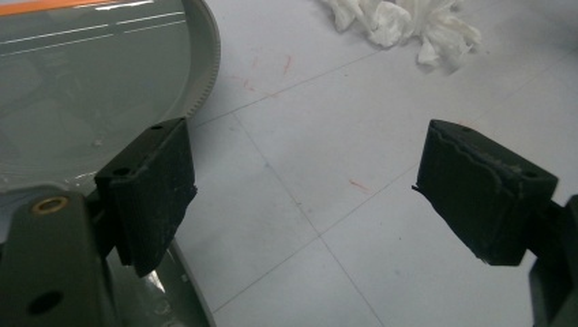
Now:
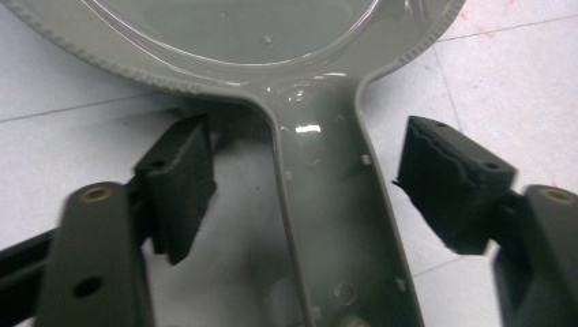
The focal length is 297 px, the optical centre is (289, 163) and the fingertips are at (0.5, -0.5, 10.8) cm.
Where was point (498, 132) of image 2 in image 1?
[297, 157]
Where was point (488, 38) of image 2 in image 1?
[274, 98]
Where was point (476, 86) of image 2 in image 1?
[272, 131]
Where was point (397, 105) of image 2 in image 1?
[212, 160]
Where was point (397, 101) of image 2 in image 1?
[212, 157]
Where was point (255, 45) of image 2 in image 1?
[87, 149]
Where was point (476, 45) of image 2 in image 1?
[266, 105]
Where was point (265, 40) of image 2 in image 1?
[95, 144]
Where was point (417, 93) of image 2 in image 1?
[227, 147]
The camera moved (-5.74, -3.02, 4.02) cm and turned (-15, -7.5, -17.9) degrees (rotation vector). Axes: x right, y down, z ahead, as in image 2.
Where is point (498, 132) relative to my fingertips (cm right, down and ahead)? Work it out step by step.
In image 1: (297, 157)
Lens distortion: small
With the camera's turn undone = (297, 157) rotated by (15, 7.5, 17.9) degrees = (351, 87)
Parallax in x = 351 - 498 = -147 px
Pixels from centre = 351 - 289 = 62 px
Depth = (focal length * move right - pixels from centre * move ahead) / parallax = (297 * (-5.74) - 62 * 4.02) / (-147) = (-1704.78 - 249.24) / (-147) = -1954.02 / (-147) = 13.3 cm
Right of the camera = (x - centre x) * depth / focal length = (498 - 289) * 13.3 / 297 = 9.4 cm
Down from the camera = (y - centre y) * depth / focal length = (132 - 163) * 13.3 / 297 = -1.4 cm
From the fingertips = (right, down, depth) - fingertips = (9.4, -1.4, 13.3) - (0.5, -0.5, 10.8) = (8.9, -0.9, 2.5) cm
Would closing now pinch that exact spot? no
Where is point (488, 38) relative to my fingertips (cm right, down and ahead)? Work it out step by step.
In image 1: (274, 98)
Lens distortion: small
With the camera's turn undone = (274, 98) rotated by (15, 7.5, 17.9) degrees = (349, 15)
Parallax in x = 349 - 488 = -139 px
Pixels from centre = 349 - 289 = 60 px
Depth = (focal length * move right - pixels from centre * move ahead) / parallax = (297 * (-5.74) - 60 * 4.02) / (-139) = (-1704.78 - 241.2) / (-139) = -1945.98 / (-139) = 14.0 cm
Right of the camera: about 9.5 cm
Down from the camera: about -6.0 cm
From the fingertips = (right, down, depth) - fingertips = (9.5, -6.0, 14.0) - (0.5, -0.5, 10.8) = (9.0, -5.5, 3.2) cm
Would closing now pinch that exact spot? no
